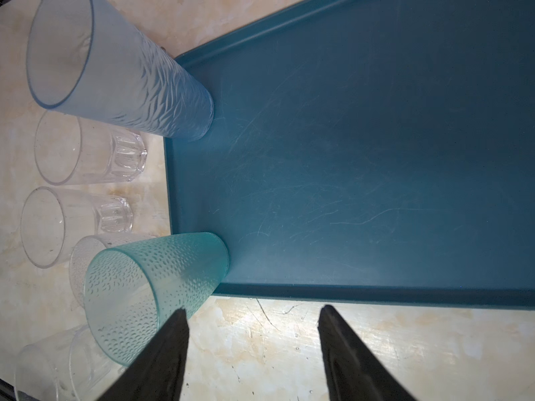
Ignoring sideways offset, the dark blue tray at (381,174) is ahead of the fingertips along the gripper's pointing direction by 0.128 m.
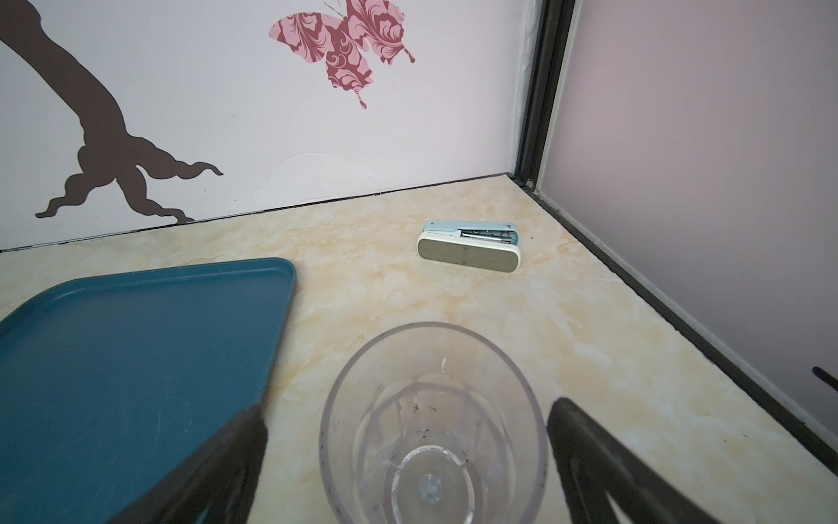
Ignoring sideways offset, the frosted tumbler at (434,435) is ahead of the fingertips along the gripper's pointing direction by 0.060 m.
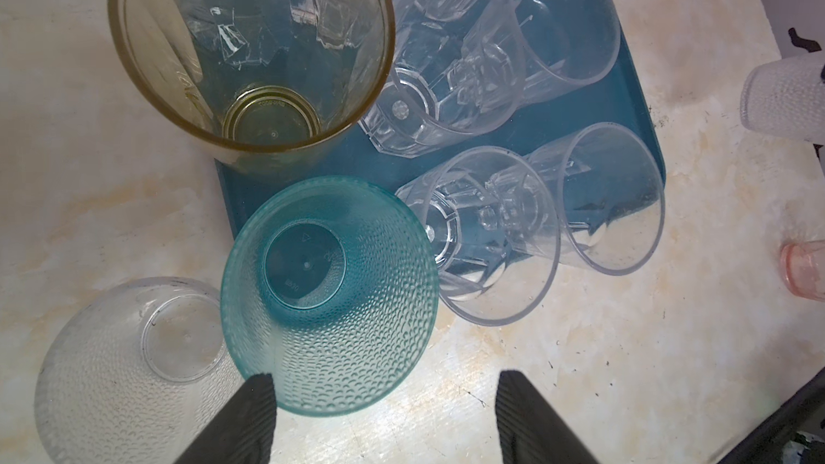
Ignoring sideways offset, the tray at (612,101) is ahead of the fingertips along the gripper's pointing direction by 0.290 m.
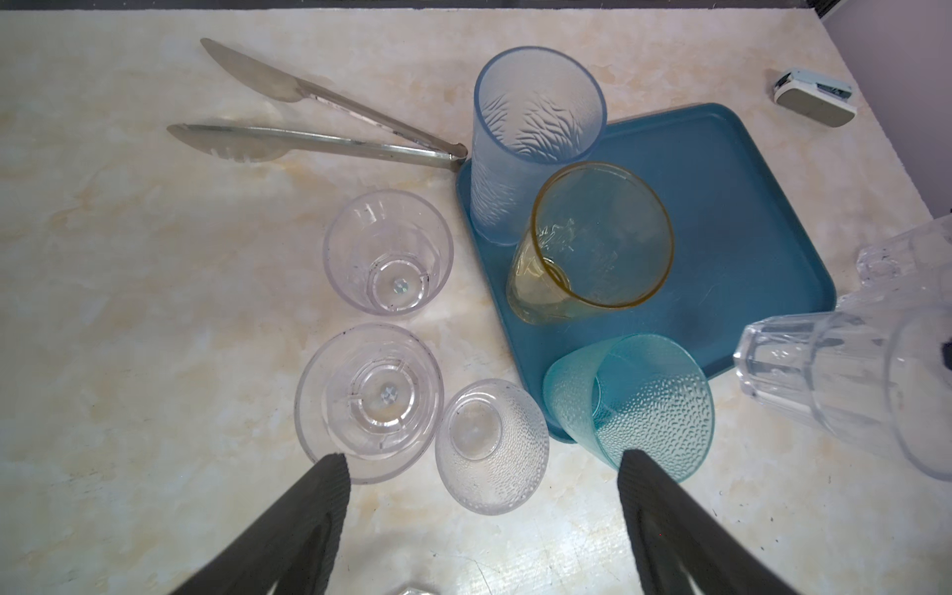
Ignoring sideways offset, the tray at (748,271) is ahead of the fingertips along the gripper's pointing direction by 0.275 m.
